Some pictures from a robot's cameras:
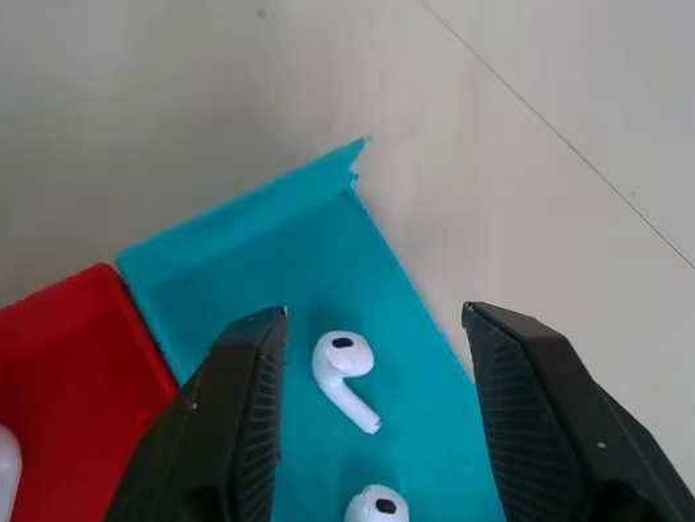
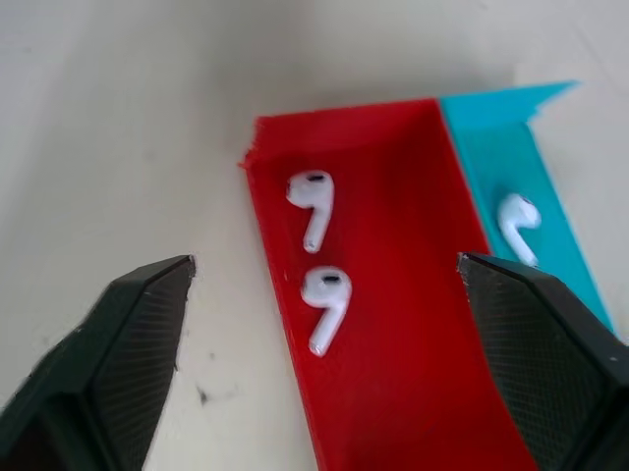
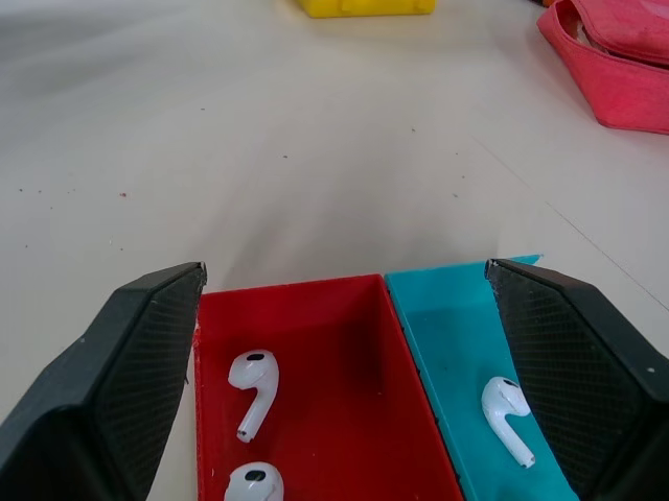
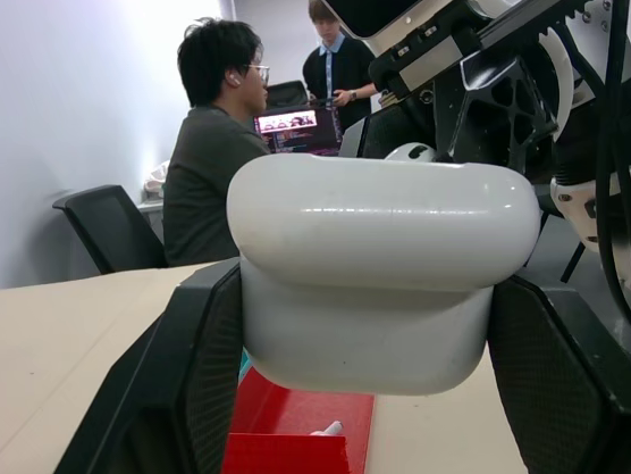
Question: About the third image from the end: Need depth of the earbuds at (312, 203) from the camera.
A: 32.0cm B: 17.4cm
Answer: B: 17.4cm

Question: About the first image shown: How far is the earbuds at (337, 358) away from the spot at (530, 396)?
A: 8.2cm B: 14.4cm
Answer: A: 8.2cm

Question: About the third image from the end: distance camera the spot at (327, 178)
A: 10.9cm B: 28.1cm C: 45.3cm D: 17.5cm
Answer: D: 17.5cm

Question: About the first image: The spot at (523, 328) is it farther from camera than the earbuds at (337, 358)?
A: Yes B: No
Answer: B: No

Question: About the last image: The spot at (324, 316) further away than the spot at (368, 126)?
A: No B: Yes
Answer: A: No

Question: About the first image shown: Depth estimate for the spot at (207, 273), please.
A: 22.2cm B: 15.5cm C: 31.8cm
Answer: B: 15.5cm

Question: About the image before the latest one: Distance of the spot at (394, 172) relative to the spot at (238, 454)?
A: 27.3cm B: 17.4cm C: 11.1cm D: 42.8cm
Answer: B: 17.4cm

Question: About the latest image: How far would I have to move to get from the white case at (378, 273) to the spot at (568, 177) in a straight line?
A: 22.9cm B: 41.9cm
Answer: A: 22.9cm

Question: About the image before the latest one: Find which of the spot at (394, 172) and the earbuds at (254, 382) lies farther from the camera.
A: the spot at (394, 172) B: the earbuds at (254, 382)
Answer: A: the spot at (394, 172)

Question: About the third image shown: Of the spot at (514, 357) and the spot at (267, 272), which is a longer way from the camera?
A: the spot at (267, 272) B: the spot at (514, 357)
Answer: A: the spot at (267, 272)

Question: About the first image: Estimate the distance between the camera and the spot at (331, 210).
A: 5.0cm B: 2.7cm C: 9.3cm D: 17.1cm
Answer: D: 17.1cm

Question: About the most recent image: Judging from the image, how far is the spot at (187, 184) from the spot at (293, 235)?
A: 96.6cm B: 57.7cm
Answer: A: 96.6cm

